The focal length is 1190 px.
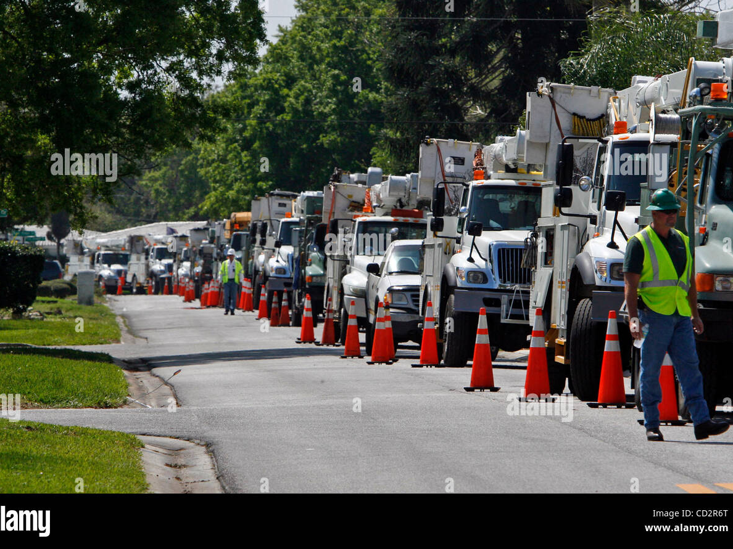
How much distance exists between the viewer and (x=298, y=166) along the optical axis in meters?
57.4

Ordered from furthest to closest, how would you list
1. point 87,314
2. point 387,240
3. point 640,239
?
point 87,314
point 387,240
point 640,239

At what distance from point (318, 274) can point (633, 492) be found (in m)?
21.8

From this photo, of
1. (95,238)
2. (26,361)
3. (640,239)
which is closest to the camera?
(640,239)

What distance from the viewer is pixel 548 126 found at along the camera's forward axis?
16.6 metres

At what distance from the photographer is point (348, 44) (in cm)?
5890

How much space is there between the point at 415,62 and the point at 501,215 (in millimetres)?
21341

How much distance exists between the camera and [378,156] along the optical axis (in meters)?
47.2

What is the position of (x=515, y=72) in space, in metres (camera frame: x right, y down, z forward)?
(4.74, -6.44, 37.85)

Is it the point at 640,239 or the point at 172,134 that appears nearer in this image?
the point at 640,239

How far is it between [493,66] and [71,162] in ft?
69.0

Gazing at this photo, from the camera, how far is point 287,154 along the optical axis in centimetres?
5819

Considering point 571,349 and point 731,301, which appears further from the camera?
point 571,349

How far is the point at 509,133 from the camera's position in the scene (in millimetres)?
39348

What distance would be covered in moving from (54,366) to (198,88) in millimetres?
9016

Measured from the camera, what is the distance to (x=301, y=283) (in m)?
29.6

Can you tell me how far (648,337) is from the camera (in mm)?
9548

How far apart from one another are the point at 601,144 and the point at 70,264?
5522 cm

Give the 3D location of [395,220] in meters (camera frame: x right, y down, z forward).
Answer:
(0.59, -1.09, 23.90)

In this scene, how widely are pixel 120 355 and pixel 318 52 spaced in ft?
129

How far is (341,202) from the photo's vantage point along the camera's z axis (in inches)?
1107

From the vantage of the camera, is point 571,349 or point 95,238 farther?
point 95,238
